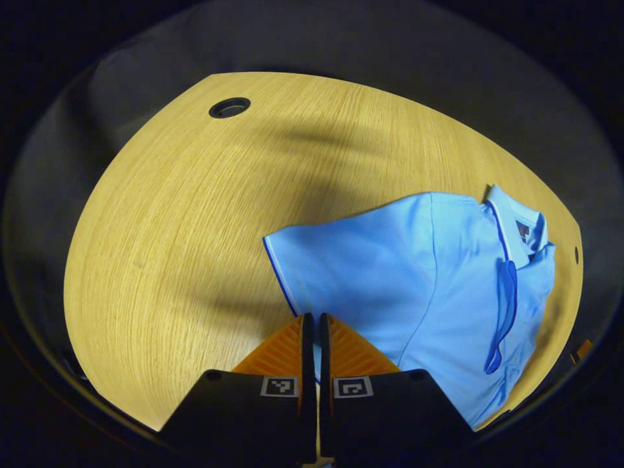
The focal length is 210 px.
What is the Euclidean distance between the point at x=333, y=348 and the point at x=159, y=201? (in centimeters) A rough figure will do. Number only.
20
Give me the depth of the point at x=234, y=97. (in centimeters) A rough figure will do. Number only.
21
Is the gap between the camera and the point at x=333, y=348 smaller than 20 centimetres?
yes
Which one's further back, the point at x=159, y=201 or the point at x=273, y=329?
point at x=159, y=201
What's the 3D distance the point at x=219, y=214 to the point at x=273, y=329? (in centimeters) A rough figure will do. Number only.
11
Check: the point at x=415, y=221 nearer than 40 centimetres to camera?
yes
